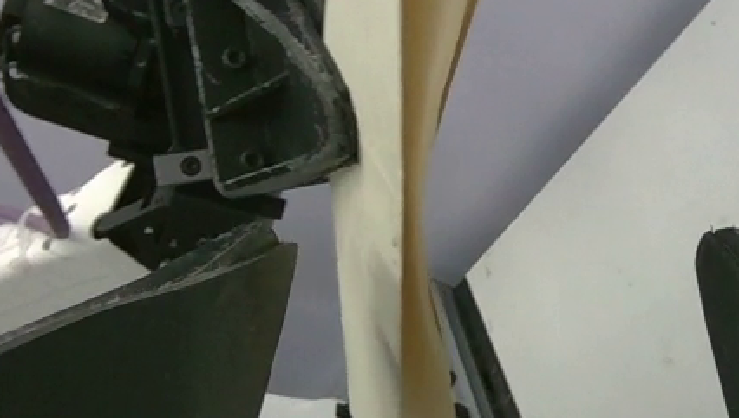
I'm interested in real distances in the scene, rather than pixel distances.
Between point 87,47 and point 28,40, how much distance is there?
1.9 centimetres

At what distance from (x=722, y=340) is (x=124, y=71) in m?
0.239

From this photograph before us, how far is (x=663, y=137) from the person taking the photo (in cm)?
67.2

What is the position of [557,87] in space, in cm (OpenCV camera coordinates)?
(20.0, -12.9, 77.6)

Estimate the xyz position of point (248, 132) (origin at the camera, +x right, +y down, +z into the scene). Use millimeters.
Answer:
(-33, -22, 219)

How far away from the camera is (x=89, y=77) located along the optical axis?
296mm

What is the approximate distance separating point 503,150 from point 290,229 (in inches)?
9.51

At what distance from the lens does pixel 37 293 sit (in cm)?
41.9

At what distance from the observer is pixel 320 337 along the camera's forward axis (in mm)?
905

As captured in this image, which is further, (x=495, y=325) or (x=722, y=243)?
(x=495, y=325)

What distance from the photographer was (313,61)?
171 mm

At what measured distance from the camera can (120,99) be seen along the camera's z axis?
30.3cm

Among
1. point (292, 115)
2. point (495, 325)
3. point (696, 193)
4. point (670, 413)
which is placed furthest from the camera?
point (495, 325)

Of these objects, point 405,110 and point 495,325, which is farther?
point 495,325

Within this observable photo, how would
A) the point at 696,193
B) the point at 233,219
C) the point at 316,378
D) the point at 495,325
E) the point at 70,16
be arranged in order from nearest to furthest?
the point at 70,16
the point at 233,219
the point at 696,193
the point at 495,325
the point at 316,378

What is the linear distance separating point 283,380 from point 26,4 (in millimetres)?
696

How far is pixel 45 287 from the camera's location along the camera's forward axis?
414mm

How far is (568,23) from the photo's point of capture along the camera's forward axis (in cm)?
74.1

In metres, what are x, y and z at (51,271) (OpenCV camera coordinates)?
(-0.153, 0.029, 0.405)

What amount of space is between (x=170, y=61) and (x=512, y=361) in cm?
53.2

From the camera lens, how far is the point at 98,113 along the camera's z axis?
0.306 m

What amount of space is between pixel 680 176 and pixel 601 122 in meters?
0.183

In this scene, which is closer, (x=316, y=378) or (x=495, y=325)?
(x=495, y=325)
